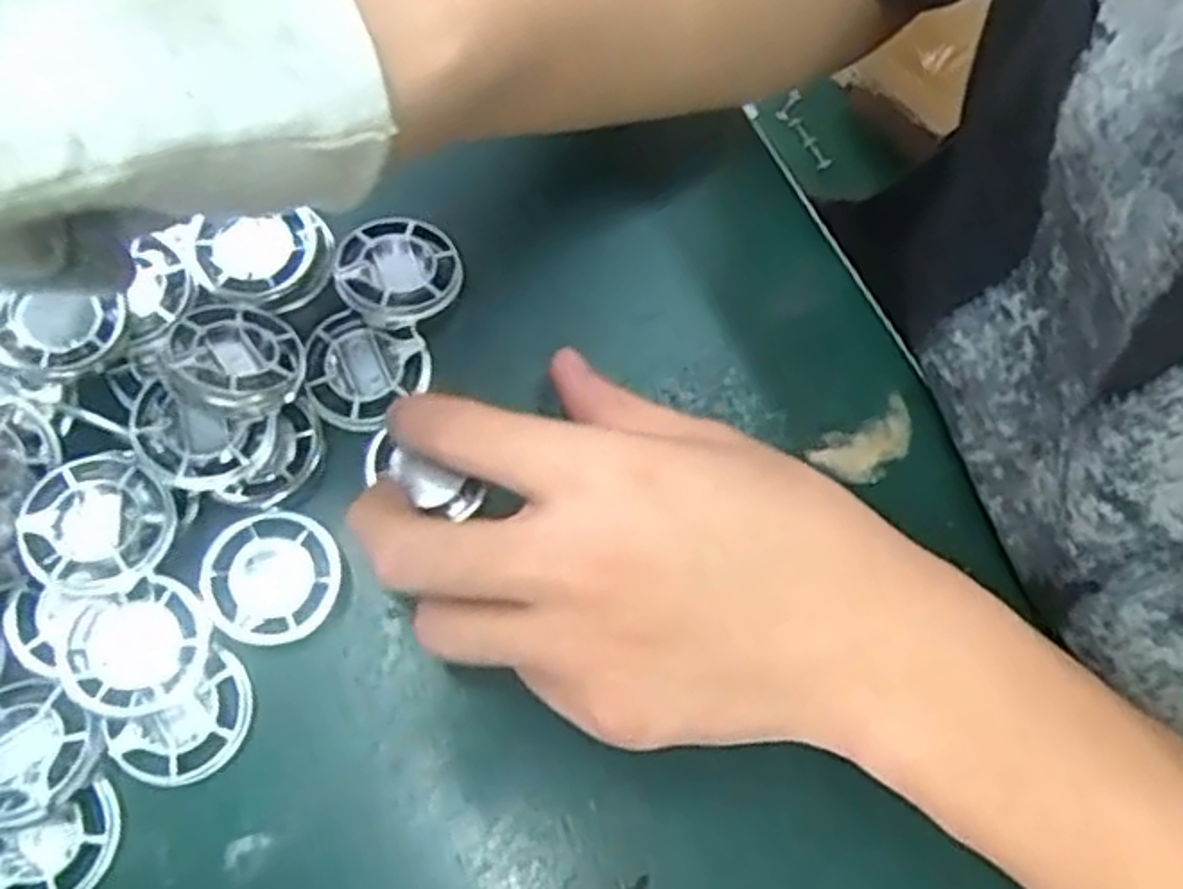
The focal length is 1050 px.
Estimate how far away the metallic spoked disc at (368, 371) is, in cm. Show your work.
Endpoints: (305, 371), (432, 371)
True size ~ 3.9 cm
Apparent size = 432 - 305 = 127 px
Depth = focal length * true size / apparent size = 1050 * 3.9 / 127 = 32.2 cm
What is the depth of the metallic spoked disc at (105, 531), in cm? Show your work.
Endpoints: (14, 523), (178, 523)
True size ~ 4.5 cm
Apparent size = 178 - 14 = 164 px
Depth = focal length * true size / apparent size = 1050 * 4.5 / 164 = 28.8 cm
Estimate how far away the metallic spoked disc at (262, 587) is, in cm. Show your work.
Endpoints: (198, 578), (343, 578)
True size ~ 4.2 cm
Apparent size = 343 - 198 = 145 px
Depth = focal length * true size / apparent size = 1050 * 4.2 / 145 = 30.4 cm
